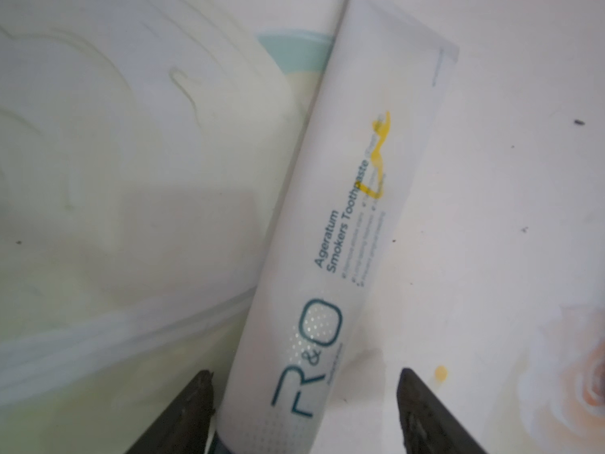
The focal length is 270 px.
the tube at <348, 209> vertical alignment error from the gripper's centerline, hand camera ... up by 5.5 cm
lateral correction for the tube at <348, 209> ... right by 1.2 cm
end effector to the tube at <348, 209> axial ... 2.2 cm
